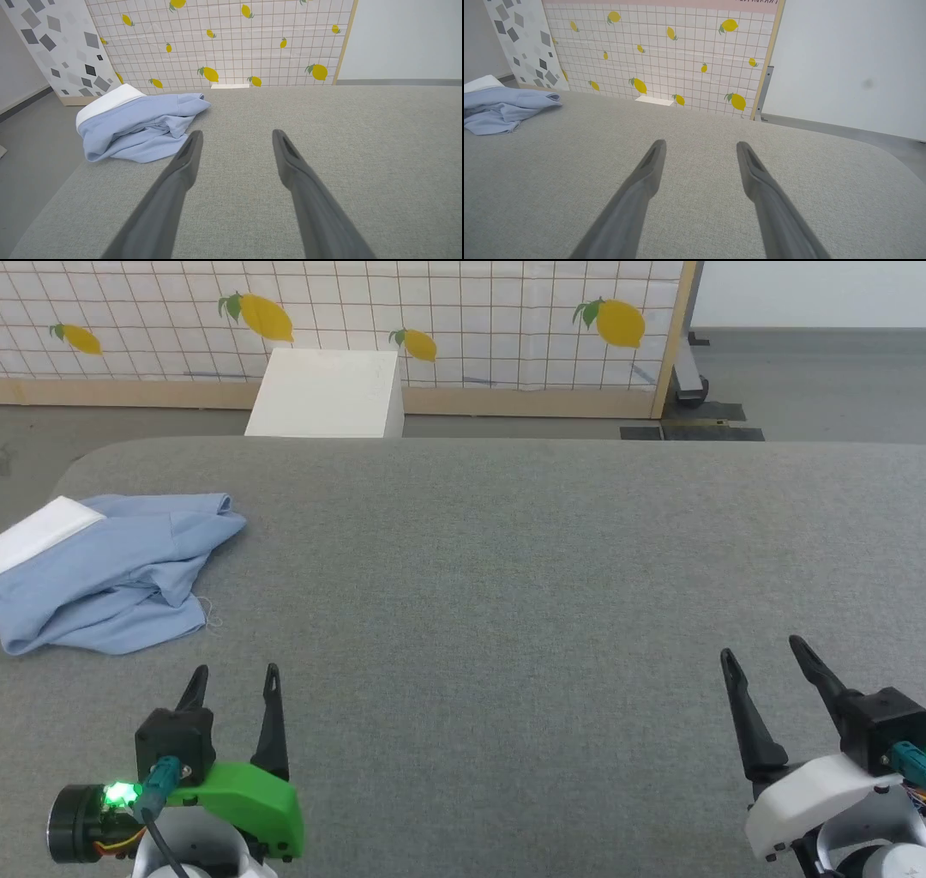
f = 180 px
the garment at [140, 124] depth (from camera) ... 29.9 cm.
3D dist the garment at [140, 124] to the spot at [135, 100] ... 5.0 cm.
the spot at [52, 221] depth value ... 23.6 cm.
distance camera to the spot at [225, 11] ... 80.0 cm.
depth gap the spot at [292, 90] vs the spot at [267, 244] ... 27.0 cm.
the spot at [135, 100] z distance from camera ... 31.6 cm.
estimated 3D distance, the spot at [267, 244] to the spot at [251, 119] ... 21.8 cm.
